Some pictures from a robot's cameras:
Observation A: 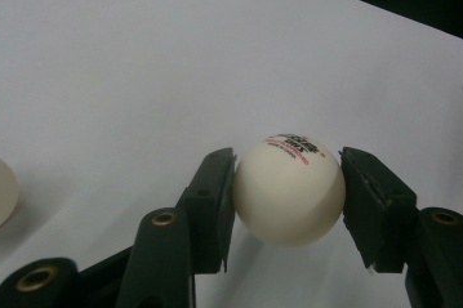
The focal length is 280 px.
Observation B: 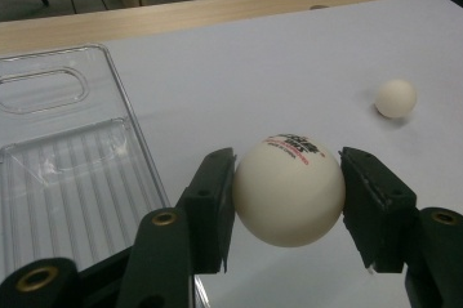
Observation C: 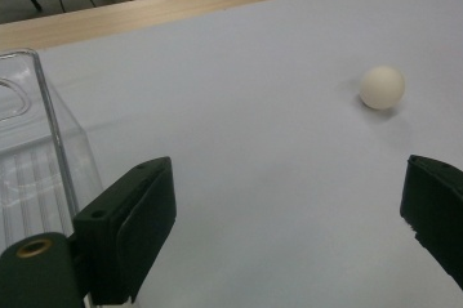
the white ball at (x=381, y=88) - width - 3.8 cm
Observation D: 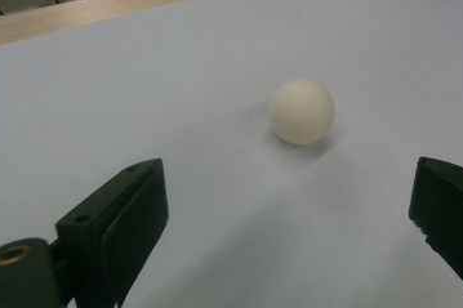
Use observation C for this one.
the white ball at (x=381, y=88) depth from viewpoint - 24.7 cm
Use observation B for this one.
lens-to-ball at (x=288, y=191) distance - 7.3 cm
